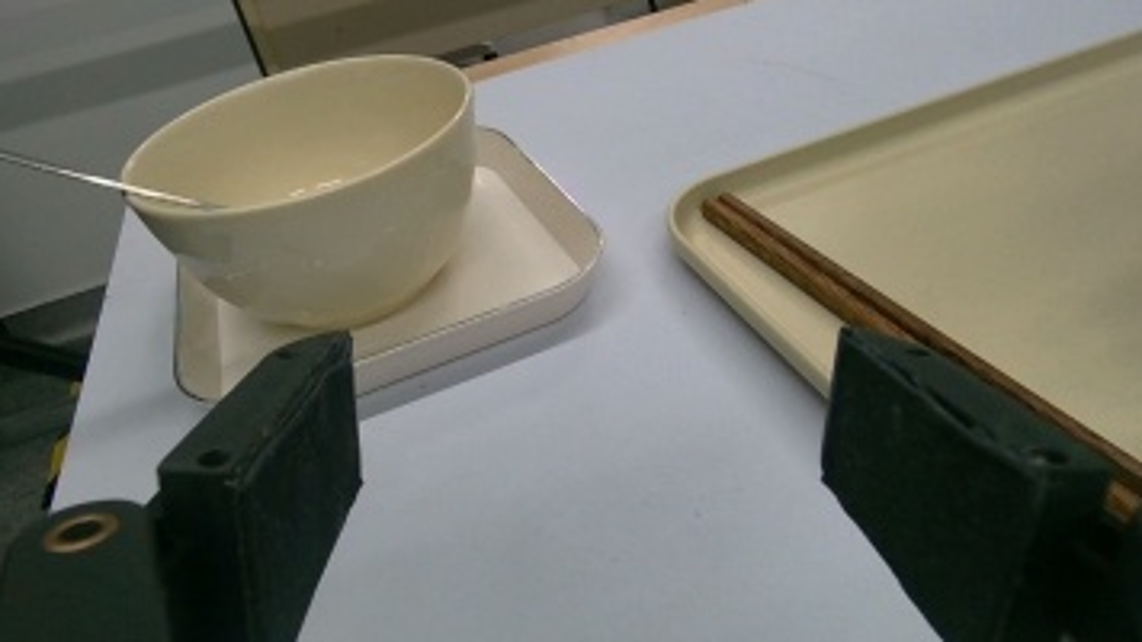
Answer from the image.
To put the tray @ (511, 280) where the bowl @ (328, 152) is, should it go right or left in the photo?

Left

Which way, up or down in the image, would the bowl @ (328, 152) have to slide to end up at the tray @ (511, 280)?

Down

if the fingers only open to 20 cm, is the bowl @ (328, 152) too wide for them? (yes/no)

No

